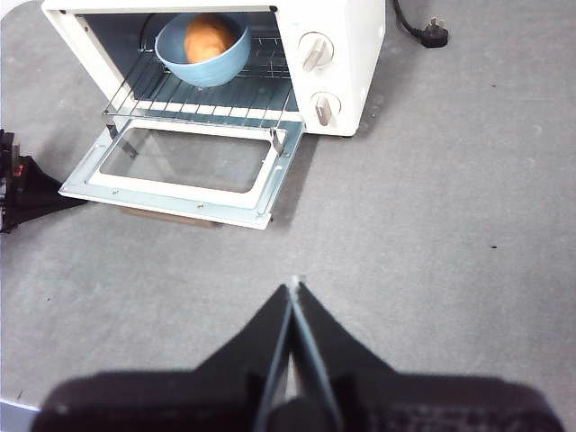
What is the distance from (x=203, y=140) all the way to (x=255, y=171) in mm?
105

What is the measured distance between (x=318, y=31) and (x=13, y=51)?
2.507ft

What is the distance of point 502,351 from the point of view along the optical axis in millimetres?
374

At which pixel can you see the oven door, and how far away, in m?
[183, 174], 0.568 m

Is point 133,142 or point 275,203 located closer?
point 275,203

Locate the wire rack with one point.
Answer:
(202, 99)

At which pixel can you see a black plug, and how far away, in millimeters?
(434, 33), 599 millimeters

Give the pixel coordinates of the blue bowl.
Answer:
[216, 71]

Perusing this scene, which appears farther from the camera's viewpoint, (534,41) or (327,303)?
(534,41)

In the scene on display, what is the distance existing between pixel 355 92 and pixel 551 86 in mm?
271

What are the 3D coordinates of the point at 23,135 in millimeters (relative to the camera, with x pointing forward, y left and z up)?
(680, 453, 132)

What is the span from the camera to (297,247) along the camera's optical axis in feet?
1.545

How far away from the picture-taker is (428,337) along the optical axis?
0.391 m

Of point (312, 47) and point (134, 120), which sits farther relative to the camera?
point (134, 120)

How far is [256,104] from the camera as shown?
0.572 meters

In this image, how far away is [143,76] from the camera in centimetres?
60.7

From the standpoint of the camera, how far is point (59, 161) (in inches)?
24.76

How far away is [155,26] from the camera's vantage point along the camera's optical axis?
1.954 ft

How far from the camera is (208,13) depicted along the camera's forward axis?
1.605ft

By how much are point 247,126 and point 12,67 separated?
59.0 centimetres

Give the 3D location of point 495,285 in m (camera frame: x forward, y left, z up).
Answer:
(0.406, -0.199, -0.071)
